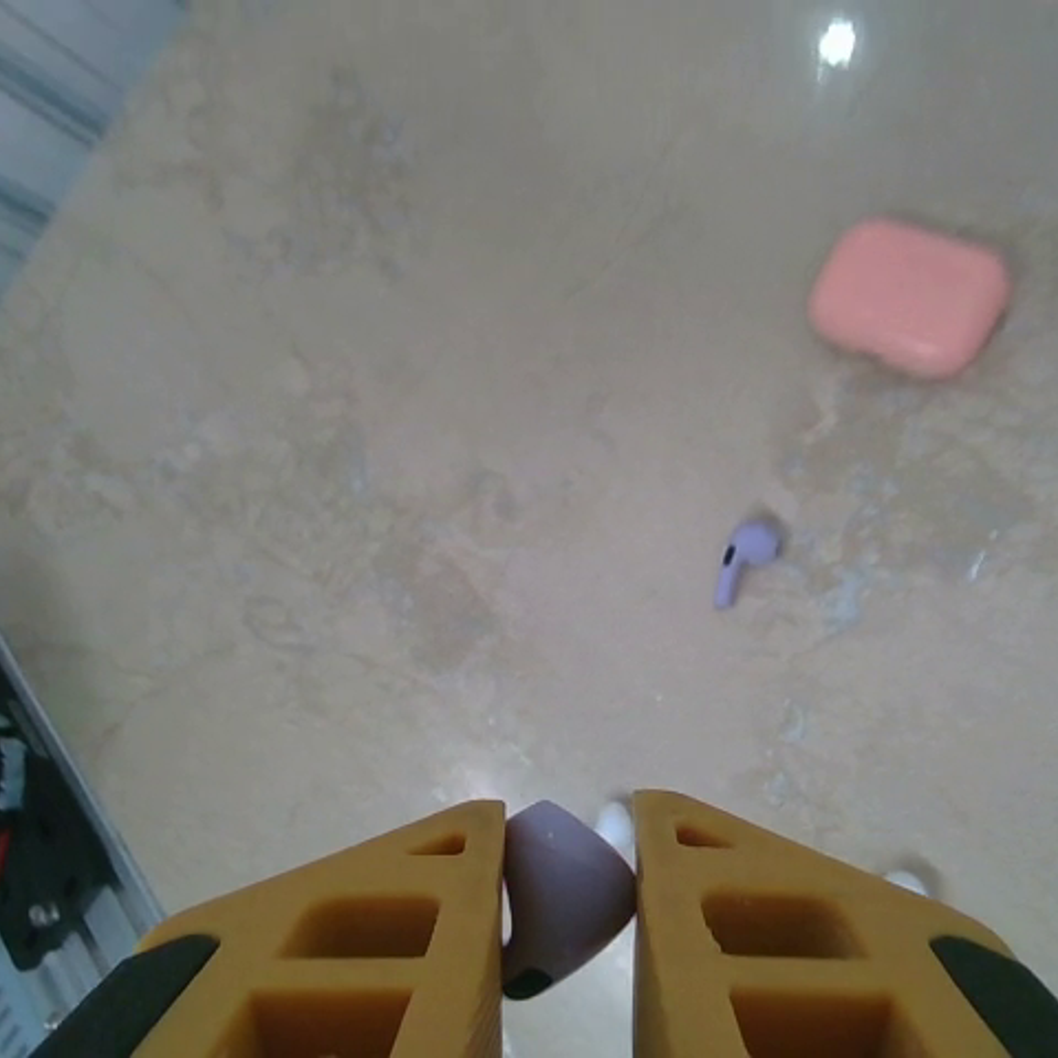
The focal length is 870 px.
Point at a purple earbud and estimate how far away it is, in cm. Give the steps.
Pixel: (757, 541)
Edge pixels: (716, 584), (775, 522)
Size in pixels = √((775 - 716)² + (584 - 522)²) = 86 px
True size ≈ 3.1 cm
Depth = focal length · true size / size in pixels = 870 · 3.1 / 86 = 31.4 cm
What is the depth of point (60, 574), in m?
0.483
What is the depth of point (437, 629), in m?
0.365
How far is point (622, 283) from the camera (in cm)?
35.9
